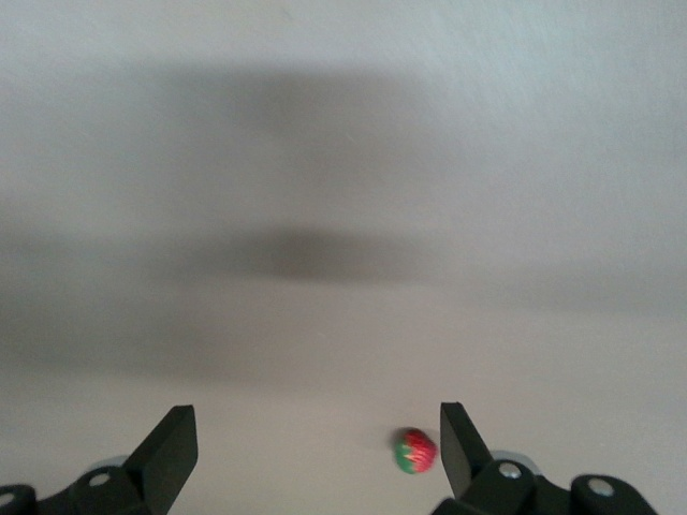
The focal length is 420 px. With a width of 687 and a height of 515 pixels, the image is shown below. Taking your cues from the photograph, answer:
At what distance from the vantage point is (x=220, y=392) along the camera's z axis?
1.176 ft

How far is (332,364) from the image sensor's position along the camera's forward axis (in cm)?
33.2

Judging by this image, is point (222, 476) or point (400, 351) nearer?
point (400, 351)

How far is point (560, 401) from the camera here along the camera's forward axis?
0.323m

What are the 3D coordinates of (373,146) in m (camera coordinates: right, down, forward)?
(0.017, -0.070, 0.258)

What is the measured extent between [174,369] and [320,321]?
14.1cm

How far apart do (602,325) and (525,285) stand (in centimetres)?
6.5

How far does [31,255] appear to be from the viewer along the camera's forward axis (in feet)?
1.051

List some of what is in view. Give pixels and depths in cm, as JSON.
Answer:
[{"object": "berry", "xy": [417, 451], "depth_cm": 33.6}]

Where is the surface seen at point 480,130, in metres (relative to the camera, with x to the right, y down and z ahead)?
(0.080, -0.077, 0.247)

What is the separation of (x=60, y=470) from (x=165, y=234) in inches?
12.47

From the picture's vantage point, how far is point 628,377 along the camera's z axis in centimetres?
30.7

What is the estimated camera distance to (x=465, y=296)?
0.965 ft

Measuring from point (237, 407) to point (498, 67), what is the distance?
0.327 m

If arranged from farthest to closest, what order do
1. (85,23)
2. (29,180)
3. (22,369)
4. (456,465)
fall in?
1. (22,369)
2. (29,180)
3. (85,23)
4. (456,465)

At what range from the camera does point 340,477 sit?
38.7 centimetres

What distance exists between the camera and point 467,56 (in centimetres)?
23.1

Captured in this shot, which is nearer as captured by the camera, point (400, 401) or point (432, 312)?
point (432, 312)
